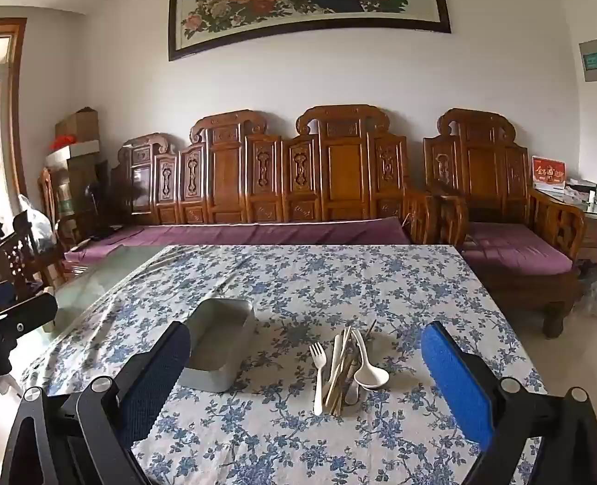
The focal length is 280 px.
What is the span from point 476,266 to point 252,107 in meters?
1.471

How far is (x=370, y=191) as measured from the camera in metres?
1.500

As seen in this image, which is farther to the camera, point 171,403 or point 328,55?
point 328,55

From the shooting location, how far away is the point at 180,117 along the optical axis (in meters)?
1.674

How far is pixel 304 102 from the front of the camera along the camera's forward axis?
151.3 centimetres

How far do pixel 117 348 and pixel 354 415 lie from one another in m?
0.505

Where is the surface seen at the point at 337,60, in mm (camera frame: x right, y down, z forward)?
(216, -1046, 1387)

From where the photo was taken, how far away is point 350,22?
126.3 cm

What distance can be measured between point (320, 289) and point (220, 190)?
120.5 cm

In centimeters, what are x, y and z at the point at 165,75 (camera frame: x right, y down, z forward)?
(-94.0, -116.8, 158.3)

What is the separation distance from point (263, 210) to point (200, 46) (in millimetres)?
1201

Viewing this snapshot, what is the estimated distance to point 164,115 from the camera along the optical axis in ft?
5.536

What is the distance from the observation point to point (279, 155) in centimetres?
157.9

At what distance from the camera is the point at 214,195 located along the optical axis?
1.696 m

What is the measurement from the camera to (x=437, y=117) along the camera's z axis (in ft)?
4.525

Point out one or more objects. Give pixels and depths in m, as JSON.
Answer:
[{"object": "white spoon", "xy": [369, 369], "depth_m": 0.431}, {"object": "blue-flowered cloth", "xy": [308, 452], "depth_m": 0.303}, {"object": "white fork", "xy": [318, 376], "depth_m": 0.424}, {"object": "armchair", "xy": [506, 212], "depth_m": 1.325}, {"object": "grey metal box", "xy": [219, 350], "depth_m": 0.509}]

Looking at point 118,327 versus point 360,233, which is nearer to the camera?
point 118,327

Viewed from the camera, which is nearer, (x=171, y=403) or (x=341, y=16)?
(x=171, y=403)
